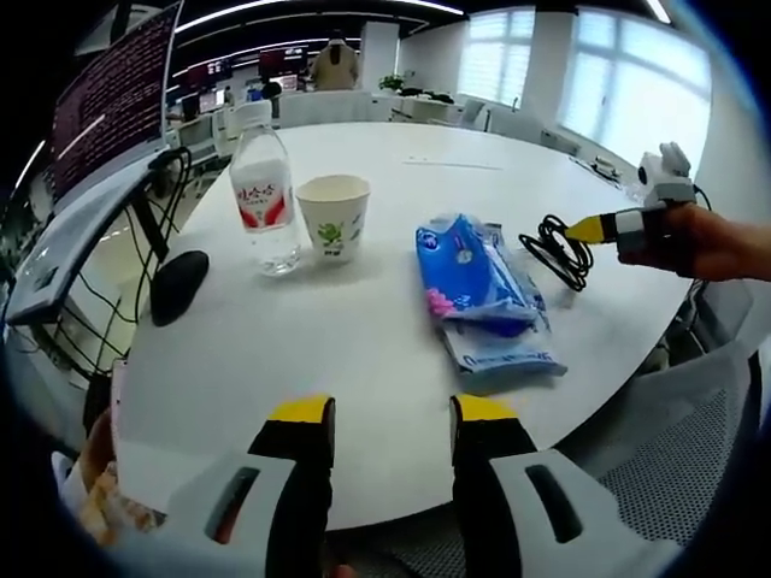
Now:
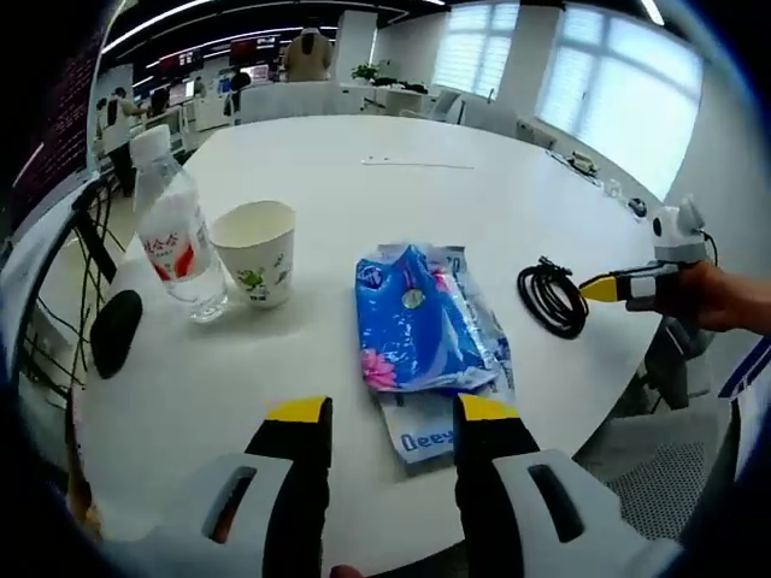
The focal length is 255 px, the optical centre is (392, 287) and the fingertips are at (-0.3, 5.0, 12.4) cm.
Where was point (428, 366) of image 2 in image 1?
[482, 301]
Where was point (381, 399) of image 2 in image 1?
[444, 327]
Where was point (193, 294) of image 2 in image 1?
[272, 246]
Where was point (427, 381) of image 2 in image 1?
[482, 311]
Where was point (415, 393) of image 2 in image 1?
[471, 323]
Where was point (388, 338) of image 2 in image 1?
[446, 285]
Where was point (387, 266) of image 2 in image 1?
[440, 234]
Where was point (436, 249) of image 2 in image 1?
[479, 224]
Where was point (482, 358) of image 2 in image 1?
[523, 302]
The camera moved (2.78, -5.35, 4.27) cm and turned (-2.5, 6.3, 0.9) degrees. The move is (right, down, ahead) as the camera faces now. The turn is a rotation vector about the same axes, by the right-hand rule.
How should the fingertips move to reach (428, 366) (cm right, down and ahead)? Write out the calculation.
Match in image 1: (482, 301)
Lens distortion: small
Corrected for the turn = (482, 301) rotated by (2.5, -6.3, -0.9) degrees = (452, 288)
Shift in y = 288 − 366 = -78 px
Pixels from centre = 288 − 287 = 1 px
Depth = (focal length × move down − pixels from centre × move ahead) / shift = (255 × (-5.35) − 1 × 4.27) / (-78) = (-1364.25 − 4.27) / (-78) = -1368.52 / (-78) = 17.5 cm
Right of the camera ≈ 2.5 cm
Down from the camera ≈ 5.6 cm
Offset = (right, down, depth) − fingertips = (2.5, 5.6, 17.5) − (-0.3, 5.0, 12.4) = (2.8, 0.6, 5.1) cm
Between the fingers? no
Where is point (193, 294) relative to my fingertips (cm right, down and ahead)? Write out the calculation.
Match in image 1: (272, 246)
Lens distortion: too large to triangulate
Depth ≈ 16.3 cm
Right of the camera ≈ -16.5 cm
Down from the camera ≈ 0.6 cm
Offset = (right, down, depth) − fingertips = (-16.5, 0.6, 16.3) − (-0.3, 5.0, 12.4) = (-16.2, -4.4, 3.9) cm
Between the fingers? no
